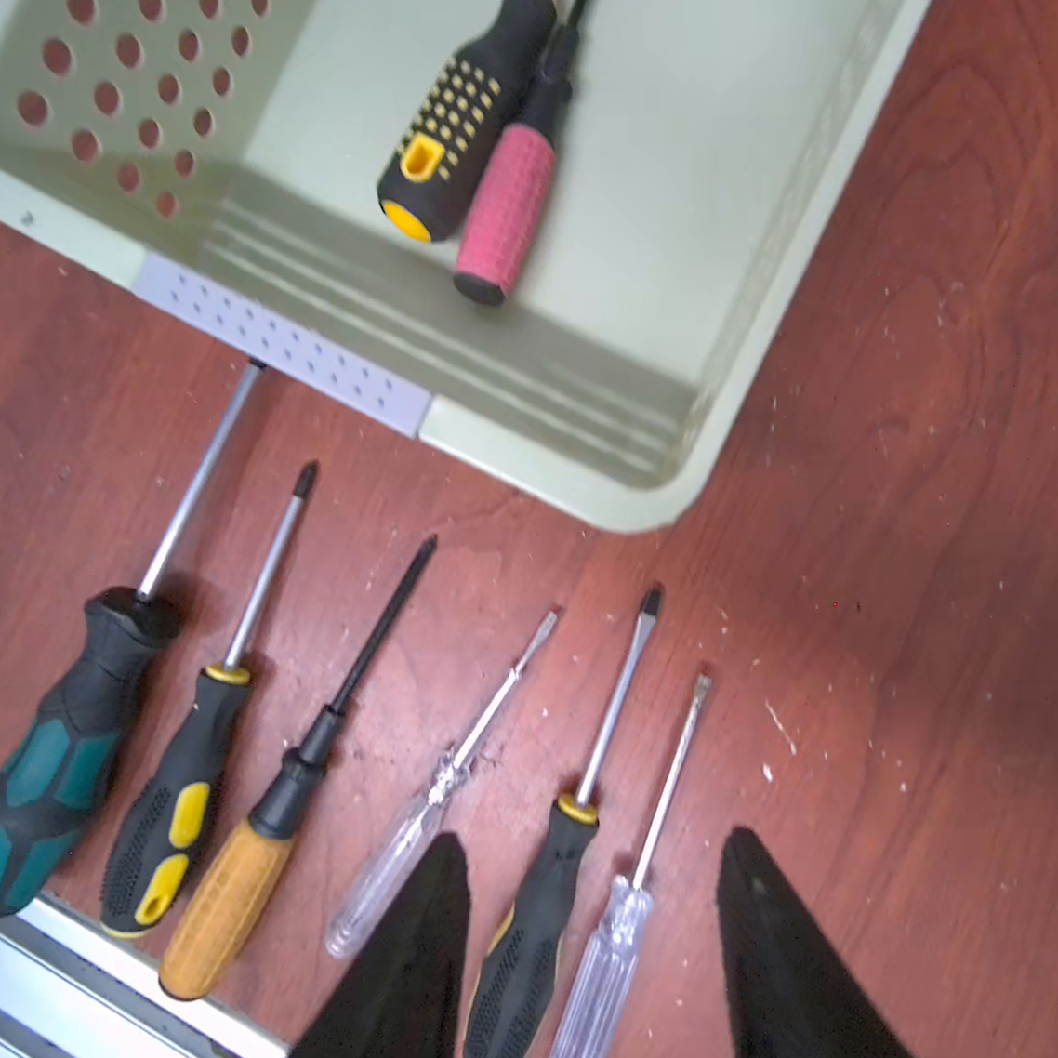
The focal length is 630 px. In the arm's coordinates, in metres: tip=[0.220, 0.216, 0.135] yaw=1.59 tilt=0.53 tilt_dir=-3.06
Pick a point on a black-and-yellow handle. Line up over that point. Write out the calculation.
Black-and-yellow handle: pixel (524, 943)
Going straight down, the gripper lands at: (620, 699)
Error right in the picture: about -0.029 m
Error up in the picture: about -0.069 m
Picture right, in the arm's axes = (cos(yaw), sin(yaw)) = (cos(1.59), sin(1.59)) = (-0.019, 1.000)
Picture up, in the arm's axes = (-sin(yaw), cos(yaw)) = (-1.000, -0.019)
Move = error right * picture right + error up * picture up = -0.029 * (-0.019, 1.000) + (-0.069) * (-1.000, -0.019) = (0.070, -0.028) m
Goal = tip + move = (0.220, 0.216) + (0.070, -0.028) = (0.290, 0.188) m
Distance to move = sqrt(0.070^2 + (-0.028)^2) = 0.075 m
Lined up already (within 0.02 m)? 0.075 >= 0.02, so no
